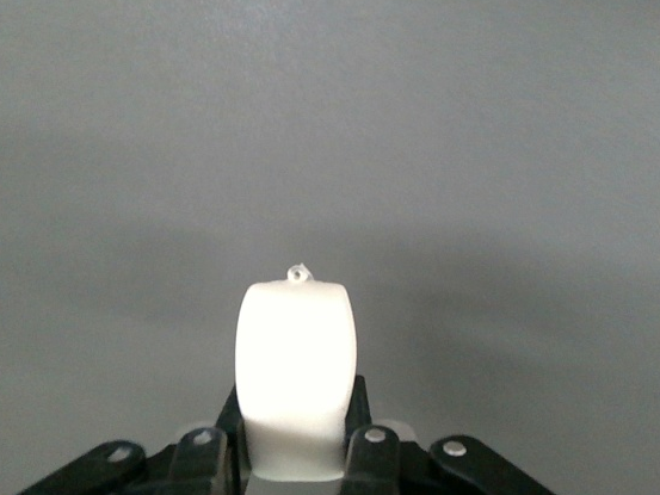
<question>farther from camera: the bun at (297, 376) than the spot at pixel (84, 356)?</question>
<answer>no</answer>
<question>From the viewpoint of this shot, is the spot at pixel (371, 298) under 540 mm away?</question>
<answer>yes</answer>
<question>Work out how far the spot at pixel (451, 277) is from the camera's viewpoint.</question>
<answer>288 mm</answer>
<question>Taking 200 mm as the threshold, is the spot at pixel (653, 408) beyond it from the camera?</question>
<answer>yes</answer>
